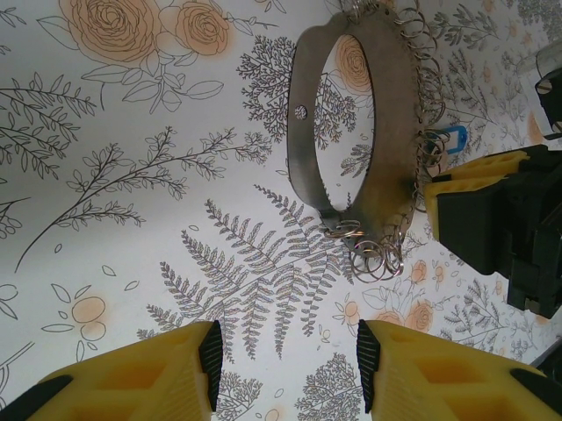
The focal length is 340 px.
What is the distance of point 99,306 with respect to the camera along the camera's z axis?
0.494 feet

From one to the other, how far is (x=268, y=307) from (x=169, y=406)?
0.141 meters

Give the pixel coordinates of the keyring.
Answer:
[393,123]

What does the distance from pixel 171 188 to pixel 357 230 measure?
0.407 feet

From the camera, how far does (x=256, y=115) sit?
0.189 metres

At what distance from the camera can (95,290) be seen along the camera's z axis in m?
0.150

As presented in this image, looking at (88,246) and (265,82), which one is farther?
(265,82)

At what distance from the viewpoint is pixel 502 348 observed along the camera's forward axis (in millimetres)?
339

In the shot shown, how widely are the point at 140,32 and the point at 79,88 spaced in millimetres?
38

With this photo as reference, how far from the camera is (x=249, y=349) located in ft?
0.625

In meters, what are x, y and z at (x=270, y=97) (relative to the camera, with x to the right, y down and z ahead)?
(-0.007, -0.064, 0.193)

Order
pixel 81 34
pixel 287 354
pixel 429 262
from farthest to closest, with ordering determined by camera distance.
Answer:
pixel 429 262, pixel 287 354, pixel 81 34

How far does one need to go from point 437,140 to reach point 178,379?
0.263m

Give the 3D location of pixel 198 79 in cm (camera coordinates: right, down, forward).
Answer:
(-4.3, -6.6, 17.1)

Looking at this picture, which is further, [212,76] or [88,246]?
[212,76]

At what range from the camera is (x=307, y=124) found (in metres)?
0.207

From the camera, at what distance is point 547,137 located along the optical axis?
15.5 centimetres

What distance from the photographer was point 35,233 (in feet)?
0.451
